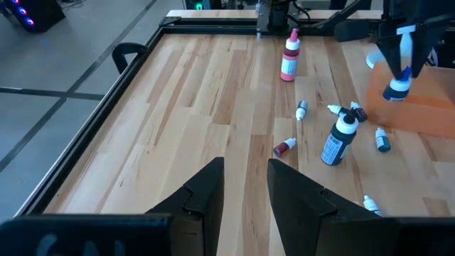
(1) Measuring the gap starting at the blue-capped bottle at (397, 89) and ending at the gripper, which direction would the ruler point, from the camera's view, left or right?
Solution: left
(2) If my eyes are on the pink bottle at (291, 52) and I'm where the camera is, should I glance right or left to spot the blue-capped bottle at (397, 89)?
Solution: right
